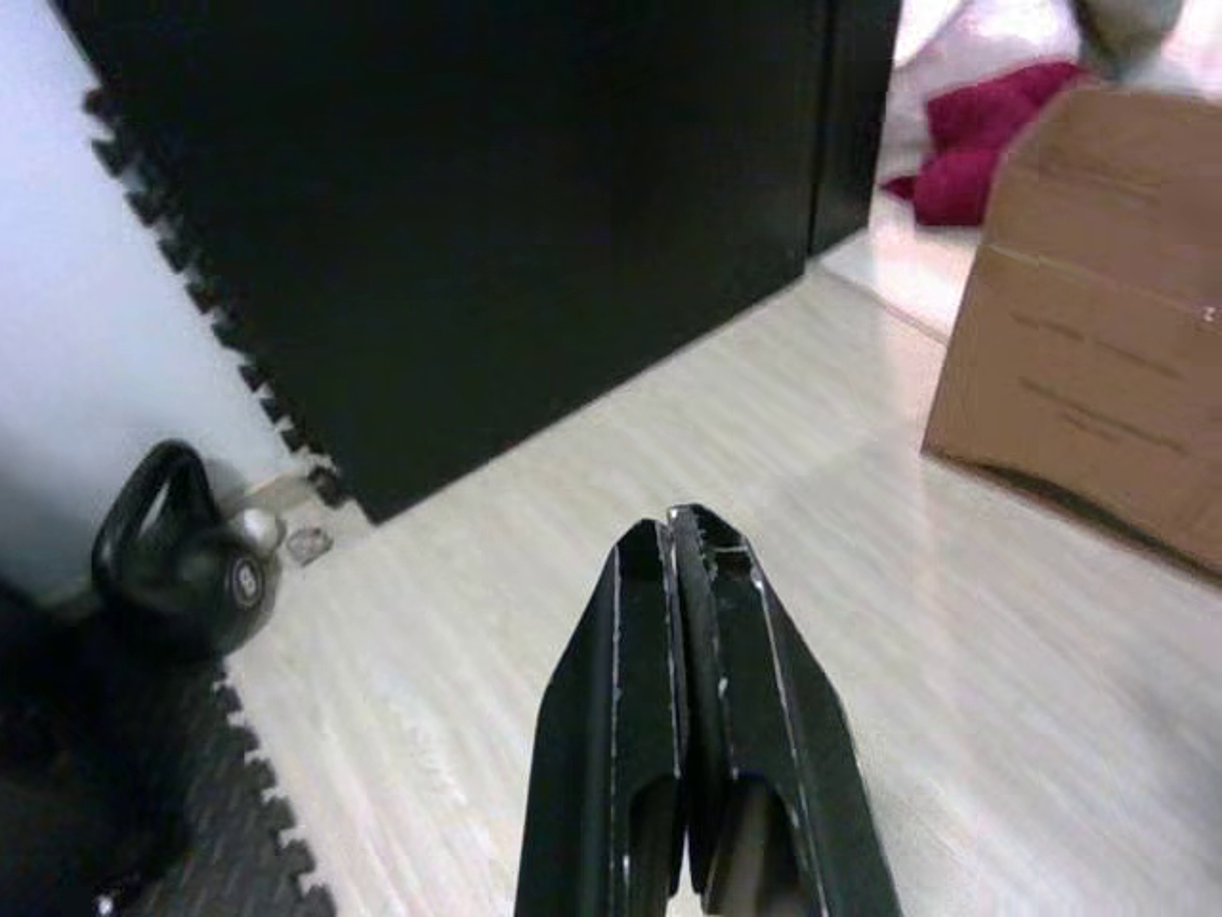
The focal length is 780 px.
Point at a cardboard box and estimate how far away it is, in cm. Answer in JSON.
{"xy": [1075, 354], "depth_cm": 74.8}
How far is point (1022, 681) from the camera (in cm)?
81.9
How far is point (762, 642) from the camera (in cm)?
7.6
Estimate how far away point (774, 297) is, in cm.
123.5
